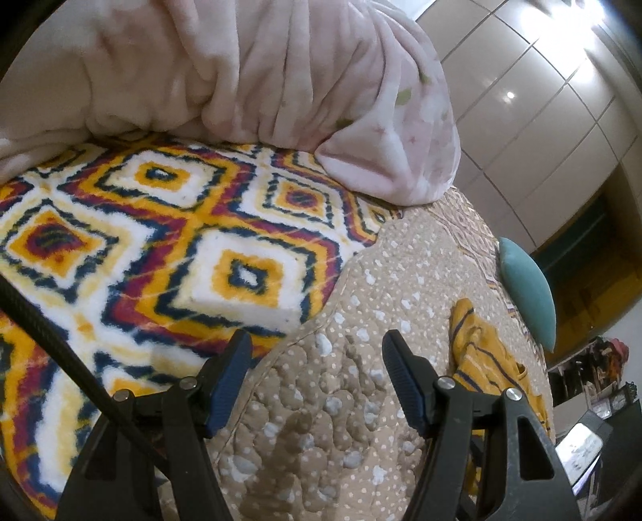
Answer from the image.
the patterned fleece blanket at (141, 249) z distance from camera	13 centimetres
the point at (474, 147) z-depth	148 centimetres
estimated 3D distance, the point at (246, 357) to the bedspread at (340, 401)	7 centimetres
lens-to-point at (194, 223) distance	16 centimetres
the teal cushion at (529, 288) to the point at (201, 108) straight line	94 centimetres
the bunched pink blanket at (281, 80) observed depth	19 centimetres
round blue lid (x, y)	not in view
